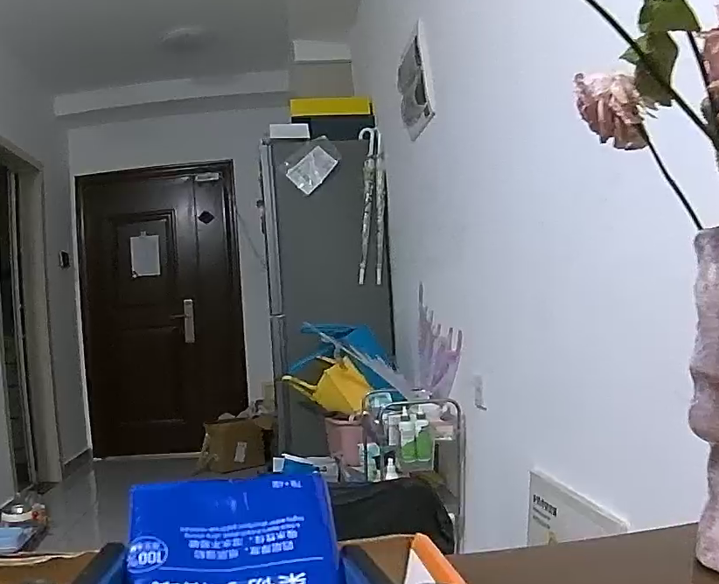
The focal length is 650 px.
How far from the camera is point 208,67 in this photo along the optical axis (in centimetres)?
424.7

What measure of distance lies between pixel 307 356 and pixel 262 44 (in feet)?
7.371

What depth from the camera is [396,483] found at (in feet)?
3.589

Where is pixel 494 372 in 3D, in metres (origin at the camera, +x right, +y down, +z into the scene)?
(0.354, 0.200, 1.666)

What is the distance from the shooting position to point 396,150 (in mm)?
2712

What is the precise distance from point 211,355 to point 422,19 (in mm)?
3201

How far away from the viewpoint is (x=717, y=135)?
374 mm

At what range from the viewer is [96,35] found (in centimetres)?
347.9

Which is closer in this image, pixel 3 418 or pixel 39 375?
pixel 3 418

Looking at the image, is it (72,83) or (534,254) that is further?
(72,83)

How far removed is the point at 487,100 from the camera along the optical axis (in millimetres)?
1599

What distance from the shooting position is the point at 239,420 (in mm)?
4113

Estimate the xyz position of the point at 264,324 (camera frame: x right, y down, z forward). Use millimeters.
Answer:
(-688, 237, 4704)

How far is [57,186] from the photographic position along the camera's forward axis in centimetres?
417.9

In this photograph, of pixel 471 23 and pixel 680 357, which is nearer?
pixel 680 357

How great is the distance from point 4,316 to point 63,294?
3.102ft

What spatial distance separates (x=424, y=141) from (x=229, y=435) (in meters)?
2.514

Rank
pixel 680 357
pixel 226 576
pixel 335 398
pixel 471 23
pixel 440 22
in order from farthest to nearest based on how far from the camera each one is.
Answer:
1. pixel 335 398
2. pixel 440 22
3. pixel 471 23
4. pixel 680 357
5. pixel 226 576

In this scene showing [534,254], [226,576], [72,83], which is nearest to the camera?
[226,576]

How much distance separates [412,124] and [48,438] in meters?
2.799

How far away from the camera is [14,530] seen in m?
2.359

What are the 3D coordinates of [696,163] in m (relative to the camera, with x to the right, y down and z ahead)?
(0.466, -0.191, 0.798)

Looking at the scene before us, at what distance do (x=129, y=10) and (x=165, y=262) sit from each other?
1952mm
